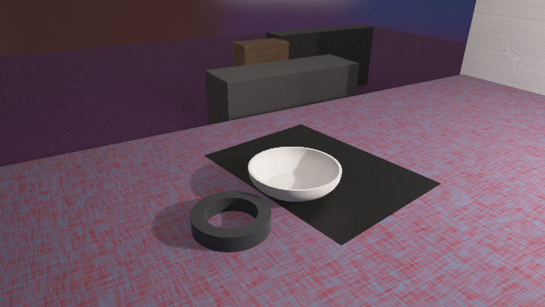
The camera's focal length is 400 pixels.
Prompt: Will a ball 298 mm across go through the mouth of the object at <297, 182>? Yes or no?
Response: no

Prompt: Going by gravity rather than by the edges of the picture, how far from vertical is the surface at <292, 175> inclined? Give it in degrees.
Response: 87 deg

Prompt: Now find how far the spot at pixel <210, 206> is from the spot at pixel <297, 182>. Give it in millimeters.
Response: 163 mm

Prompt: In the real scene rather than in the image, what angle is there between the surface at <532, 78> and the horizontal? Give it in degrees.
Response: 90 deg

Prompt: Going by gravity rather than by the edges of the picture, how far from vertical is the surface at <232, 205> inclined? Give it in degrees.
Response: 0 deg

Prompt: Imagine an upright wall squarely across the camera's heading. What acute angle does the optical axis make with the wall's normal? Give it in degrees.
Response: 26 deg

